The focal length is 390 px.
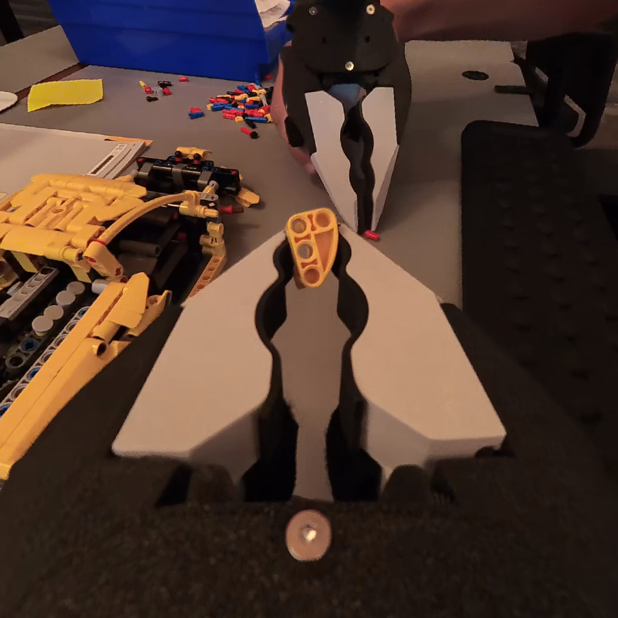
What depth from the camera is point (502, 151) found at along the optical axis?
320mm

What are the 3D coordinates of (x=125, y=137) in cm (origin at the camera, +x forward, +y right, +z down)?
(37.6, -18.4, -17.8)

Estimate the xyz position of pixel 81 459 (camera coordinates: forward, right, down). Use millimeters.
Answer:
(66, -36, 23)

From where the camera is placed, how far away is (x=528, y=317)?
20.8 centimetres

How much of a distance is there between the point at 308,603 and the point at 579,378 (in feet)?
0.62

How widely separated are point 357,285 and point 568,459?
0.06m

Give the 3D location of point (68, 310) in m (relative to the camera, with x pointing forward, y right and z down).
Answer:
(0.195, -0.117, -0.002)

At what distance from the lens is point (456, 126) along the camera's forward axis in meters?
0.39

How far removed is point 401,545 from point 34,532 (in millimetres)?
50

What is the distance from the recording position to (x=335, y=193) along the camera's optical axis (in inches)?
10.50

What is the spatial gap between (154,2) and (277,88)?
25.8 centimetres

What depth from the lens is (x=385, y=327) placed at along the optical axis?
0.292 feet

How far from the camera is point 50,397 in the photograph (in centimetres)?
15.3

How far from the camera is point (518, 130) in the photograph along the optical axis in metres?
0.34

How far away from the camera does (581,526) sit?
0.188 feet

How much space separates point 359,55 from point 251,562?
0.937 feet

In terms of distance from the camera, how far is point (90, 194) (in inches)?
7.95
